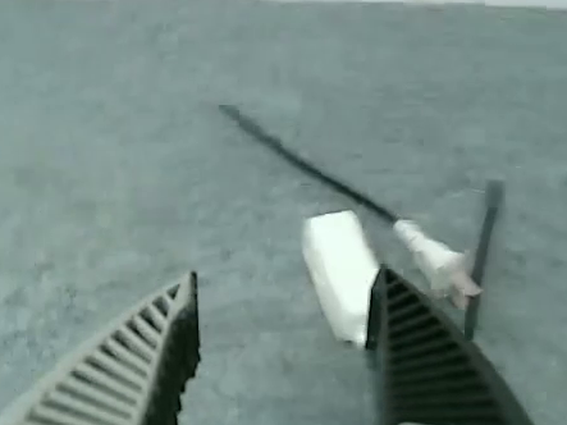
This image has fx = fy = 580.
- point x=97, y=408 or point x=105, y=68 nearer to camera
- point x=97, y=408
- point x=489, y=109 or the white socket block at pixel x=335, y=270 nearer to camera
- the white socket block at pixel x=335, y=270
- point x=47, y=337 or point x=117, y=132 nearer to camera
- point x=47, y=337
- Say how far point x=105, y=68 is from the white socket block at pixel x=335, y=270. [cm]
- ~21.7cm
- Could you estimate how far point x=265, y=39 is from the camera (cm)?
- ~38.4cm
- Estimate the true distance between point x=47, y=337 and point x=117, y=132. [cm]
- ~12.7cm
